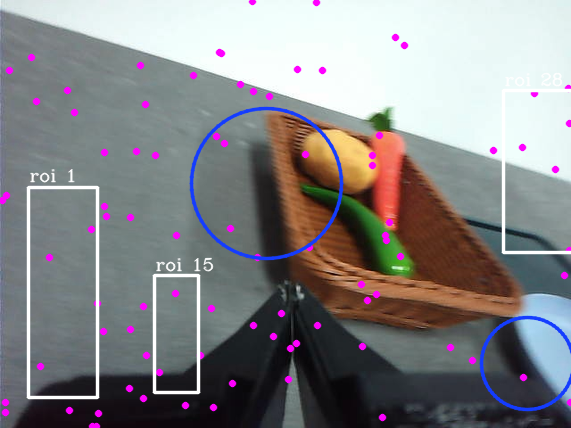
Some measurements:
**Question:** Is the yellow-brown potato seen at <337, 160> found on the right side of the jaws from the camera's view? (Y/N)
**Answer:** Y

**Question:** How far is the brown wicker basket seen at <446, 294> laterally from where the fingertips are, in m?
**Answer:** right 0.106 meters

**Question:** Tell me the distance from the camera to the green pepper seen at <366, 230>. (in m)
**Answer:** about 0.379 meters

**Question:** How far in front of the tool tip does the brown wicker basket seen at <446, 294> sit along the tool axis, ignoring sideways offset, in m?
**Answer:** about 0.127 meters

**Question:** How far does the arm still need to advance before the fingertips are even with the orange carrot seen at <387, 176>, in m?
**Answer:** about 0.331 meters

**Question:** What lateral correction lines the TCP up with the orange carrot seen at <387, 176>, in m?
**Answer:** right 0.108 meters

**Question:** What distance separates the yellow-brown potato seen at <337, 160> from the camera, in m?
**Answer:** about 0.448 meters

